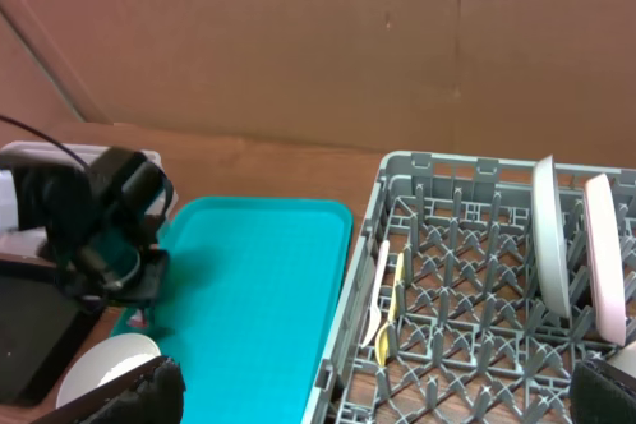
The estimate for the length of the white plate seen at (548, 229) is 0.16m.
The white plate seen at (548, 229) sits 0.39m from the camera.
